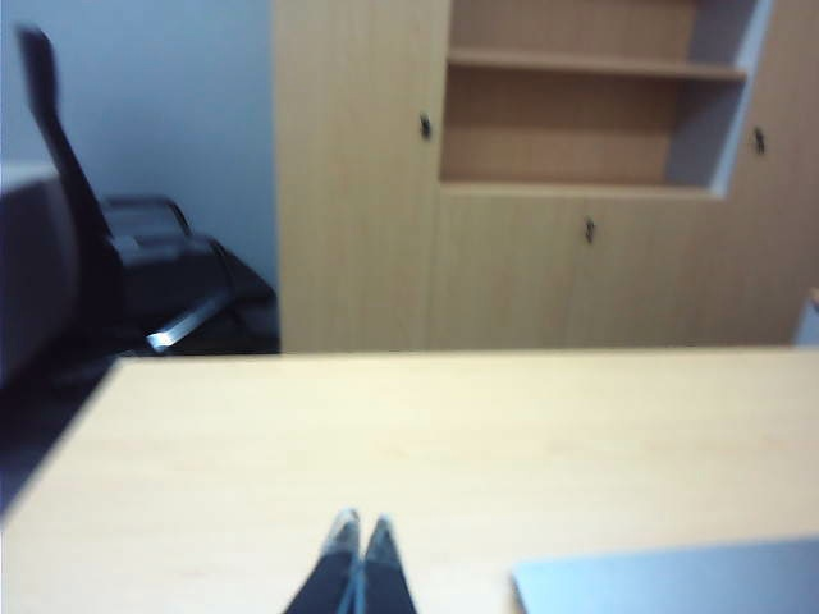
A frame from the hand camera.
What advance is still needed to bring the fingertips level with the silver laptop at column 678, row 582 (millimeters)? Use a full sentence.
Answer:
The forward distance from the fingertips along the tool axis to the silver laptop at column 678, row 582 is 200 mm.
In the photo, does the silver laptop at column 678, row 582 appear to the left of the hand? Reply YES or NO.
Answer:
NO
